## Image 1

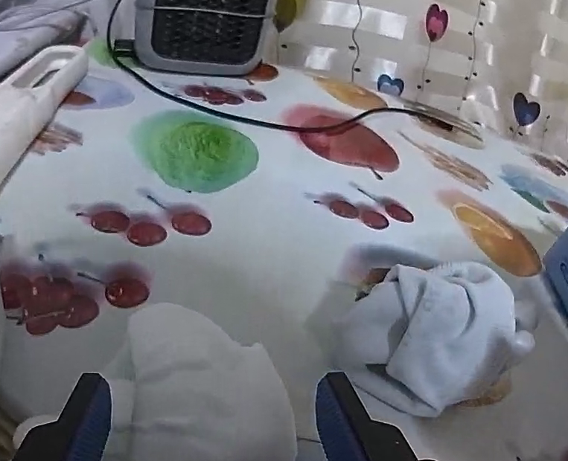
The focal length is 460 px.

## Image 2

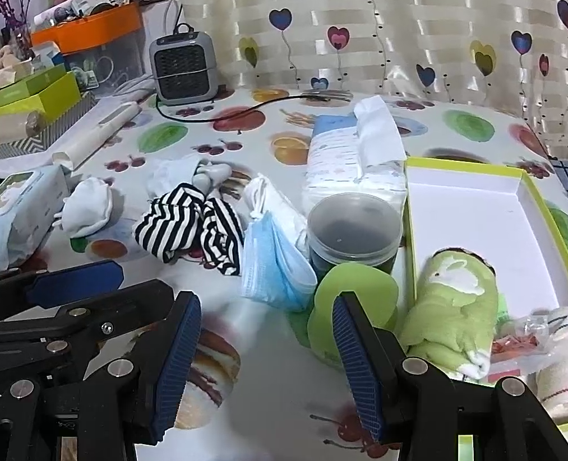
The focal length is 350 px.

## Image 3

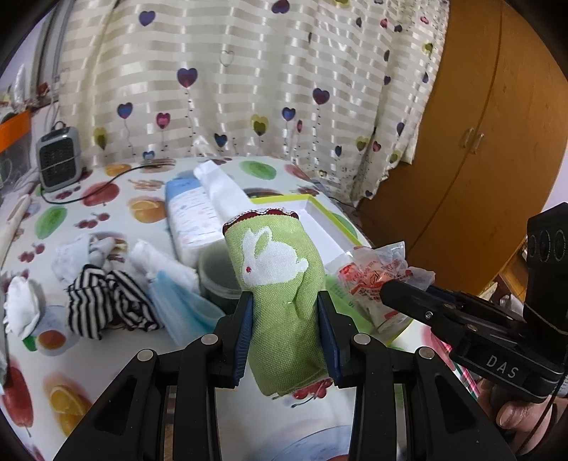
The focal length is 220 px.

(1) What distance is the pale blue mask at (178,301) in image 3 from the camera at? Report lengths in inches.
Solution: about 7.0 inches
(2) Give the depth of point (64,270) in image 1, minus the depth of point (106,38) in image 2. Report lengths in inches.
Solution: -17.3 inches
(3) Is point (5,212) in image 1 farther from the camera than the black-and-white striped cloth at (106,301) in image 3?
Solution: yep
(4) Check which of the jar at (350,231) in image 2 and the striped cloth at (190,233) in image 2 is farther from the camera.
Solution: the striped cloth
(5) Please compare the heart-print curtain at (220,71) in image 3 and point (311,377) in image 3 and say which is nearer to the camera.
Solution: point (311,377) in image 3
